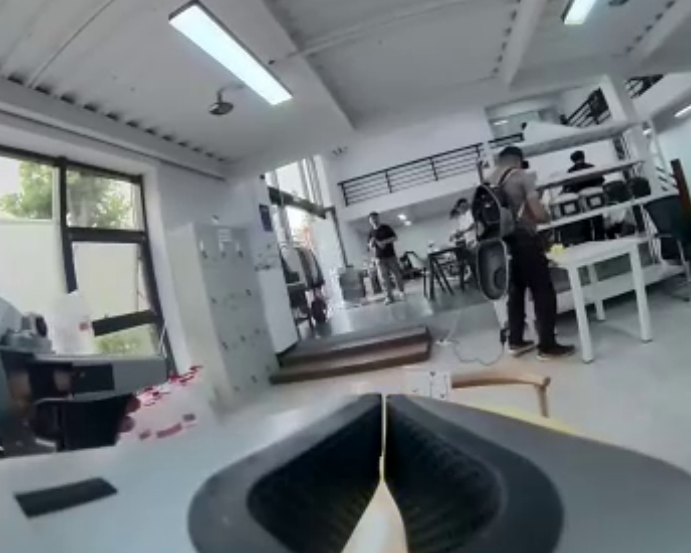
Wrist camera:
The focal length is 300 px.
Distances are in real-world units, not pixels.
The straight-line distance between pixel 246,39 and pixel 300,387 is 3.21 m.
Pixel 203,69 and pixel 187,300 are 2.13 m apart.
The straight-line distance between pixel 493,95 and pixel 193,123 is 3.46 m.
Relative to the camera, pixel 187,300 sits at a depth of 2.93 m.
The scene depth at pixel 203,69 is 2.09 m.
